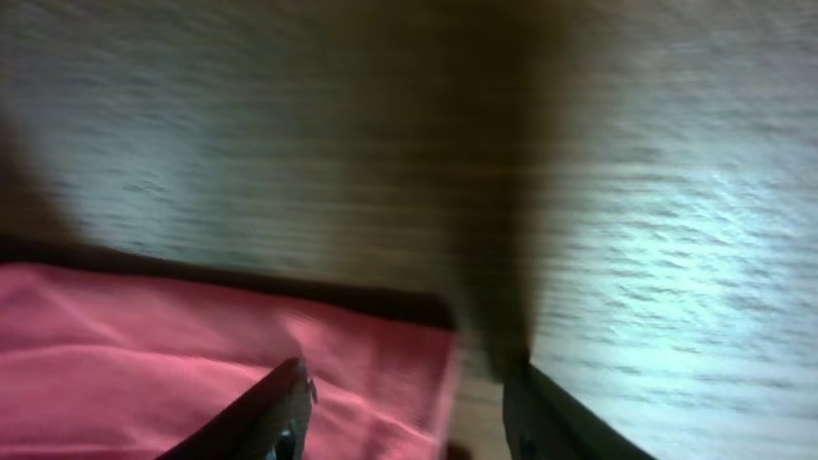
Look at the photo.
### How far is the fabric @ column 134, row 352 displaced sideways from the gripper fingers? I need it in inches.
Left by 2.8 in

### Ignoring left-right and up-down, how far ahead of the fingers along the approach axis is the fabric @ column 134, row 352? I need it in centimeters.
~1.4 cm

